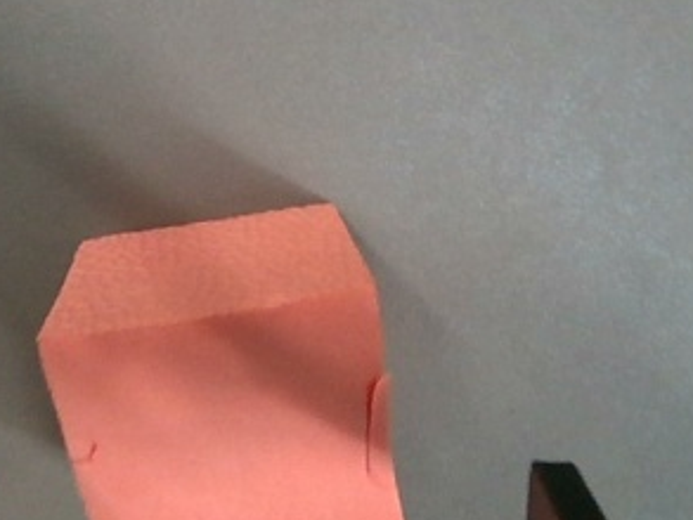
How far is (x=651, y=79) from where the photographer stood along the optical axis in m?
0.215

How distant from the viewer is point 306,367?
162 mm

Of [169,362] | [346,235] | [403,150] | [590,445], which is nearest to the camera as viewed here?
[169,362]

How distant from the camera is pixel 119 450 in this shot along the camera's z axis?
0.533 feet

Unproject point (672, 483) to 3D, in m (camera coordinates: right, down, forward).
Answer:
(0.085, 0.058, 0.249)

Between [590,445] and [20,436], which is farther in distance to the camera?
[590,445]

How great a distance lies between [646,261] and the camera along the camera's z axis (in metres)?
0.229

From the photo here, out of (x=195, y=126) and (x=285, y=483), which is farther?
(x=195, y=126)

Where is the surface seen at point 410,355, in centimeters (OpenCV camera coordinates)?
(1.5, 2.3, 22.8)

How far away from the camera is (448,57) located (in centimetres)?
20.7

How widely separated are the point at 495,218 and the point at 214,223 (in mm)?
67

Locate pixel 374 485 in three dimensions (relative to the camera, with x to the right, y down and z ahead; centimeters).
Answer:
(0.5, 4.0, 17.1)

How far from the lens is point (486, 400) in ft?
0.768

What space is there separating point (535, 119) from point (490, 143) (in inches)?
0.47

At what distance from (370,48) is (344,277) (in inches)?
2.48

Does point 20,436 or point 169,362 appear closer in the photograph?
point 169,362

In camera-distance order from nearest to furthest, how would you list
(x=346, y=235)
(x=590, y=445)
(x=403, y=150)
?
(x=346, y=235)
(x=403, y=150)
(x=590, y=445)

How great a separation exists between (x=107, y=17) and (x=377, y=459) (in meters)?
0.108

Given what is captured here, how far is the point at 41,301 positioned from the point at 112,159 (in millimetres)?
37

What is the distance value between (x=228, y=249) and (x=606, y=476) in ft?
0.399

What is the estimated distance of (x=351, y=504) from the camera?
171mm

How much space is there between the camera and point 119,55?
0.197 metres

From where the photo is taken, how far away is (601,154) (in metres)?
0.219
